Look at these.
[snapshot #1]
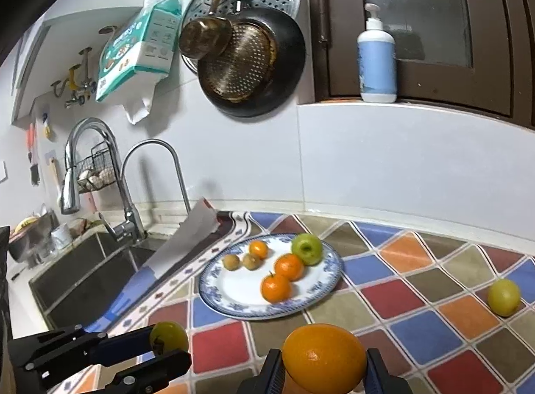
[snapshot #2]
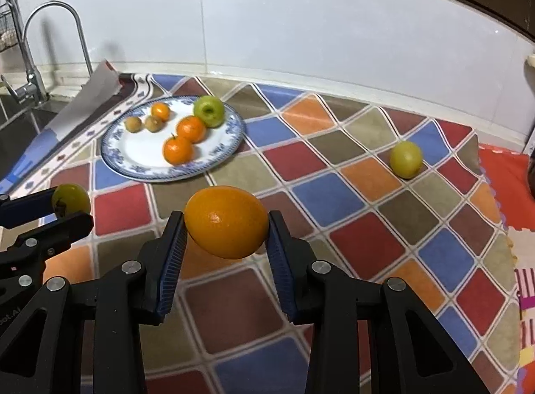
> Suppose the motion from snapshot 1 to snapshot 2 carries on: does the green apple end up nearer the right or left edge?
left
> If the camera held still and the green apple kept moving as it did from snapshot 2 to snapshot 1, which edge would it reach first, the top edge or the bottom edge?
the bottom edge
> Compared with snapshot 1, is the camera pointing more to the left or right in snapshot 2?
right
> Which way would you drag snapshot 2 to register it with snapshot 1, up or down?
down
